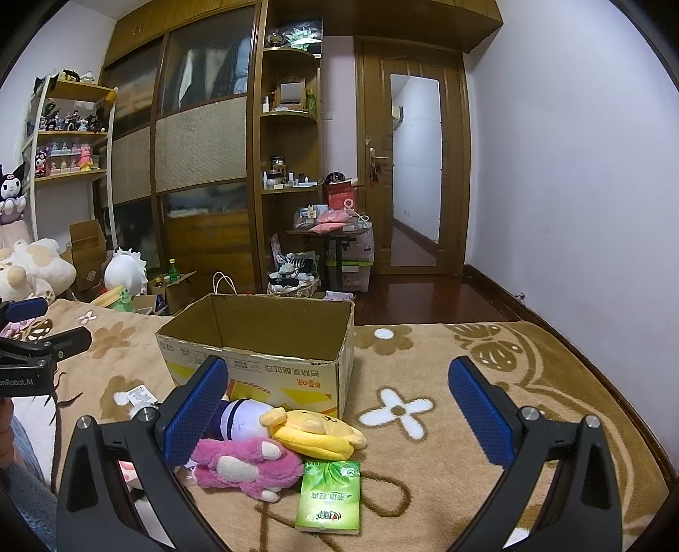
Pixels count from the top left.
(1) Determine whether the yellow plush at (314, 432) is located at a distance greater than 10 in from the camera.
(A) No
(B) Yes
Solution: A
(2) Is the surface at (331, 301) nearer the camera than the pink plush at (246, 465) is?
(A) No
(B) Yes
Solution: A
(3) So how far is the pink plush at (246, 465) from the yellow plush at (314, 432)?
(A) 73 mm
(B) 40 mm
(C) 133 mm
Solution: A
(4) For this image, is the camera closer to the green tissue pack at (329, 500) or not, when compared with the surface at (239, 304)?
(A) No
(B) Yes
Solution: B
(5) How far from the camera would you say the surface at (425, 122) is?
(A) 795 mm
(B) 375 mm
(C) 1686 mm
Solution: C
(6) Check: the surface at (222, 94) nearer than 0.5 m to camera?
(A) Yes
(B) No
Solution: B
